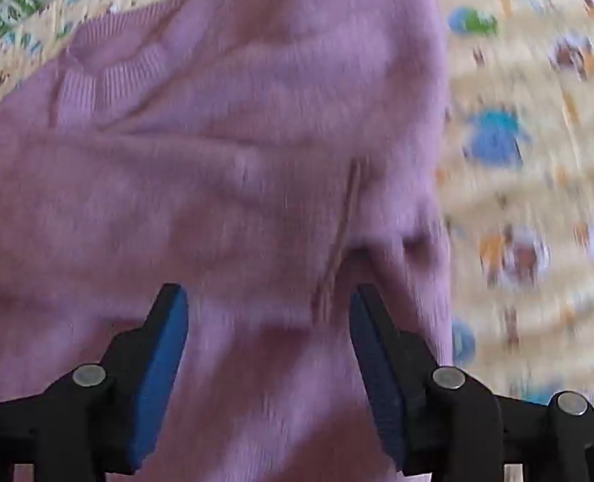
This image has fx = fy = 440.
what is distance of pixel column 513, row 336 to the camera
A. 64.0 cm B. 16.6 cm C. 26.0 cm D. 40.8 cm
B.
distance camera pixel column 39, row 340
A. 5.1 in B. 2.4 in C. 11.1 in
C.
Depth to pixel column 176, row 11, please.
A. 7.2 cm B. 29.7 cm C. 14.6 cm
B.
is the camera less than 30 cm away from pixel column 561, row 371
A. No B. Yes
B.
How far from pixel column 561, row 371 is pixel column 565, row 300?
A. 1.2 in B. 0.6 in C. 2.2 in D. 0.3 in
A.
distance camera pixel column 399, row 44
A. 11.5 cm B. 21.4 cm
B.
